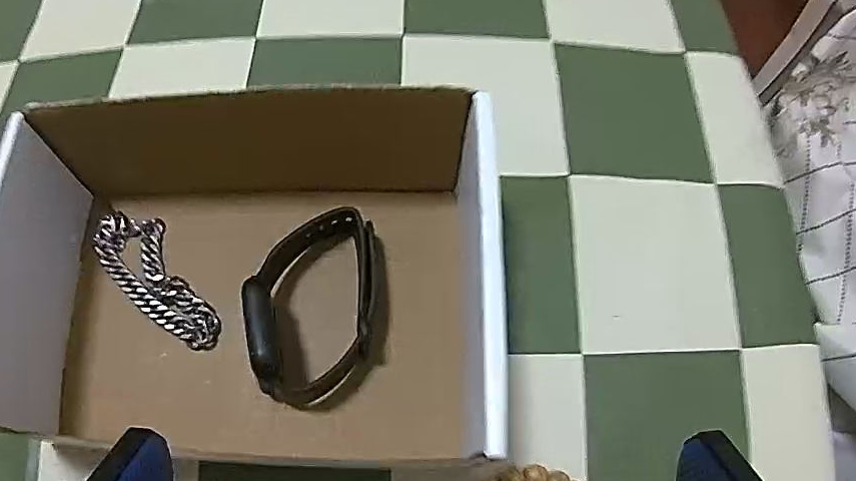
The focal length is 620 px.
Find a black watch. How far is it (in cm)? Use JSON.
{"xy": [340, 222], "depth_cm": 24.7}
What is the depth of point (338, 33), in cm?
29.7
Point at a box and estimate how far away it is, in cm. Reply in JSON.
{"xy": [57, 354], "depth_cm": 22.5}
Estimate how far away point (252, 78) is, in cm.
28.6
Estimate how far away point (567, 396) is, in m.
0.236
